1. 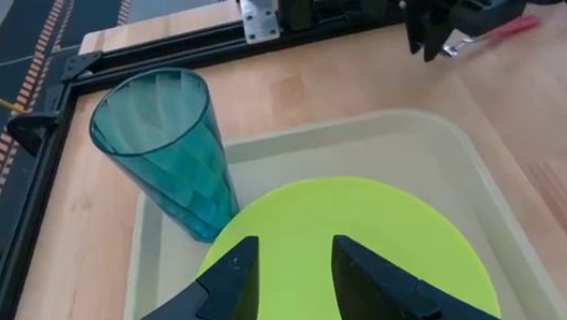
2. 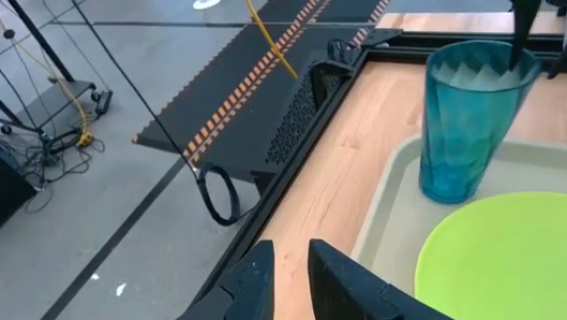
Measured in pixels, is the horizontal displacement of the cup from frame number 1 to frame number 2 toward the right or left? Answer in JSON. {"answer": "right"}
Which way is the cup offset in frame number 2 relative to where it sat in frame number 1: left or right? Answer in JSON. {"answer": "right"}
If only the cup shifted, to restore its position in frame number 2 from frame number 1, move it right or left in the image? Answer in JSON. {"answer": "right"}
